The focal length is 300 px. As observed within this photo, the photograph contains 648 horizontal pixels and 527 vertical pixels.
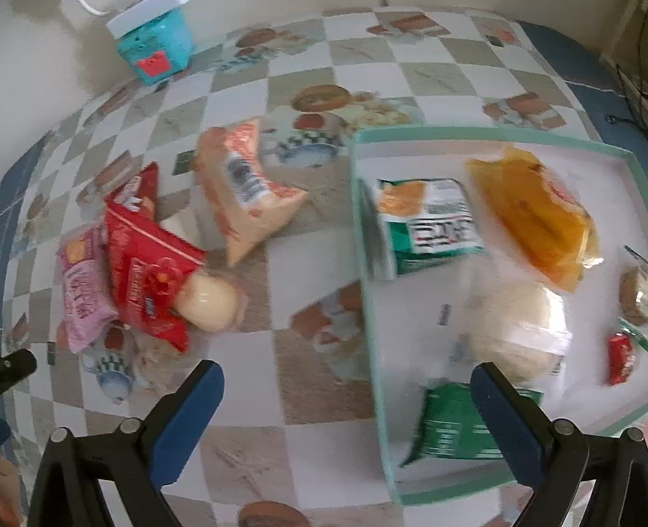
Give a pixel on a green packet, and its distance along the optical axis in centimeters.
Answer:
[455, 427], 12.5 centimeters

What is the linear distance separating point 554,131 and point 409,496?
32.4 cm

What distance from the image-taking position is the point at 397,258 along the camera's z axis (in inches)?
6.18

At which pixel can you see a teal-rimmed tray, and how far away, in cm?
[364,235], 16.5 cm

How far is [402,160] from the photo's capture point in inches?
7.94

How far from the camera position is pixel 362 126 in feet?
0.72

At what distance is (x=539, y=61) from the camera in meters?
0.24

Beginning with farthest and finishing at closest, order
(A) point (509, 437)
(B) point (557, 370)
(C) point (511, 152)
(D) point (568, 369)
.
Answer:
(C) point (511, 152), (D) point (568, 369), (B) point (557, 370), (A) point (509, 437)

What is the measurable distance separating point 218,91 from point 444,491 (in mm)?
384

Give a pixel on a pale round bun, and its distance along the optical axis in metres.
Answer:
(208,301), 0.161 metres

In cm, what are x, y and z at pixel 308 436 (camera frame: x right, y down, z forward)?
(-1.1, 10.4, 15.8)

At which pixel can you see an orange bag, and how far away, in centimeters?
(532, 215), 14.4 centimeters

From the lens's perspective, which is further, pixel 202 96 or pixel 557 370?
pixel 202 96

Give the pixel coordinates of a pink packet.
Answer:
(81, 292)

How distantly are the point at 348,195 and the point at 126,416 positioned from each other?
0.24m

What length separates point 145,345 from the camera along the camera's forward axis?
0.617 ft

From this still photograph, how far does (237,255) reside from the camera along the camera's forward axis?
18.4 cm

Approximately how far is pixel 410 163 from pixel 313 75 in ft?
0.47

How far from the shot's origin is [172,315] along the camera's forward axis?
15.7 centimetres

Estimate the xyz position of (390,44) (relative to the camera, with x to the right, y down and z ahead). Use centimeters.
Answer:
(6.8, -24.4, 25.8)

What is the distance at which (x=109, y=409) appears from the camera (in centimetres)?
17.5

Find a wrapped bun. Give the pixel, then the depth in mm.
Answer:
(518, 330), 116 mm

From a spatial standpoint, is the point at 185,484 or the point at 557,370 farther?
the point at 185,484
